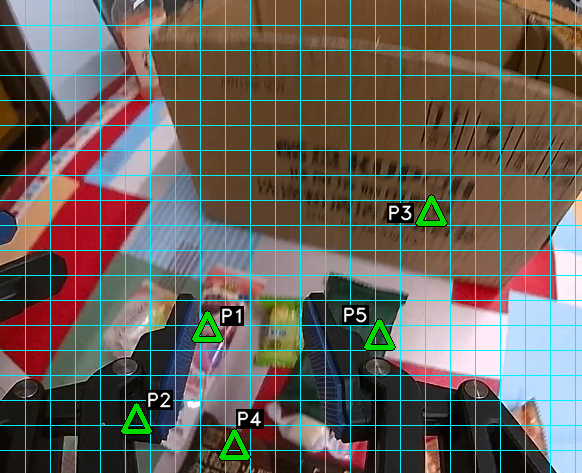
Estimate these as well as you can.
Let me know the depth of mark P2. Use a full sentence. From where the picture was taken, mark P2 is about 6.4cm away.
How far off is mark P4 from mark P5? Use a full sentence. Between mark P5 and mark P4, the distance is 10.4cm.
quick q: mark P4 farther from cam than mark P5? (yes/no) no
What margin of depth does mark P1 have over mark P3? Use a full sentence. Depth-wise, mark P1 exceeds mark P3 by 3.2cm.
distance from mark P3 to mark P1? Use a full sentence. The 3D distance between mark P3 and mark P1 comes to 14.7cm.
